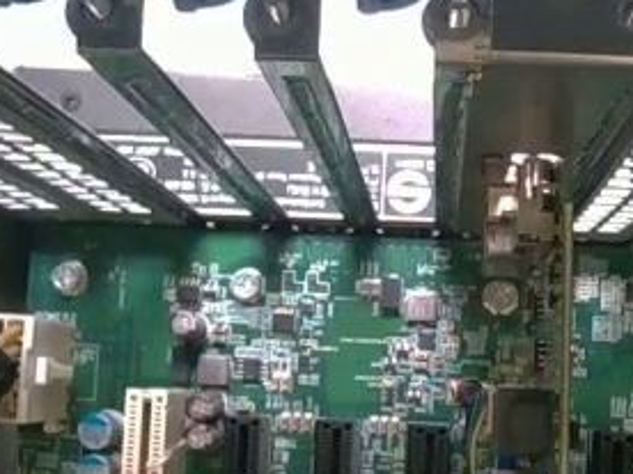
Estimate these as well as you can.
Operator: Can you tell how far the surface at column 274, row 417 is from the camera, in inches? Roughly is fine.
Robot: 8 in
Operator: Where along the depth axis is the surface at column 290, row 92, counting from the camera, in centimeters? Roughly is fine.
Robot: 12 cm
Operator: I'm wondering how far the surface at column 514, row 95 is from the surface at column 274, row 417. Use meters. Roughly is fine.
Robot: 0.12 m
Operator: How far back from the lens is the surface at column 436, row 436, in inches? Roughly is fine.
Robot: 8 in
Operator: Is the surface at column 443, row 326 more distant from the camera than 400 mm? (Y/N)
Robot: N
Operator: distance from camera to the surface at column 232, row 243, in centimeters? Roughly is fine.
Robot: 22 cm
